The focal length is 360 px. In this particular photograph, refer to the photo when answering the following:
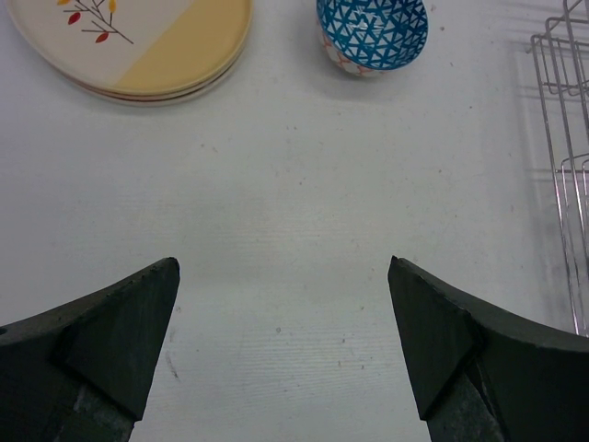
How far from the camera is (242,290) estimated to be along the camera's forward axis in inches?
13.13

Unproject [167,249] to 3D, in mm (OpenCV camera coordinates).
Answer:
(-121, 23, 323)

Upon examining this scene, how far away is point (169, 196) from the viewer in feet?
1.085

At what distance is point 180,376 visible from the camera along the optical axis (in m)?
0.311

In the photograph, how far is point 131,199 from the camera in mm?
323

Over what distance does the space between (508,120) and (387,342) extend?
1.010 feet

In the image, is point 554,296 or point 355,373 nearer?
point 355,373

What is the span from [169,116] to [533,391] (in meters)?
0.351

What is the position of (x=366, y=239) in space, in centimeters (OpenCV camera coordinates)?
(6.8, 1.6, 37.0)

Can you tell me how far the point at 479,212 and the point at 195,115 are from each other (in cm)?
32.5

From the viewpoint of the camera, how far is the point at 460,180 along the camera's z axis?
1.335 feet

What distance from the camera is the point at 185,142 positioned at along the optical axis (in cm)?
34.1

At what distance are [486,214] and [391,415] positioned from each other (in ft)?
0.794

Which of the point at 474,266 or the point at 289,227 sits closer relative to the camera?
the point at 289,227

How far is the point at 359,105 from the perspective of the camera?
391 millimetres

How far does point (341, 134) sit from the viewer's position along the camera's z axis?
1.250ft

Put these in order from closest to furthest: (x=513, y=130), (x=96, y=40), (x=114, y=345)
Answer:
1. (x=114, y=345)
2. (x=96, y=40)
3. (x=513, y=130)

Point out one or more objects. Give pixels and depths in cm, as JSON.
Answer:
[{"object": "blue bowl", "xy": [373, 35], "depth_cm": 39.4}]
